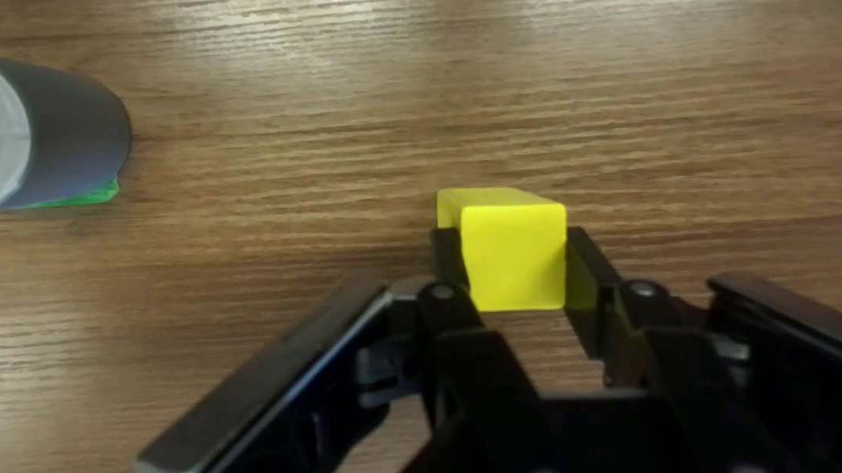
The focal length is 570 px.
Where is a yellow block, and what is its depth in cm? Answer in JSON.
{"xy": [508, 220], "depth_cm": 16.1}
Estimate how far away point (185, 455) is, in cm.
8.1
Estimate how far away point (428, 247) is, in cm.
22.8
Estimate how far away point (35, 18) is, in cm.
20.8
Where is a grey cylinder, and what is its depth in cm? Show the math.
Pixel: (21, 123)
Edges: (23, 64), (23, 206)
Size in the image = 206 - 64 = 142 px
Real size ≈ 4.1 cm
Distance from the camera = focal length · real size / size in the image = 570 · 4.1 / 142 = 16.5 cm
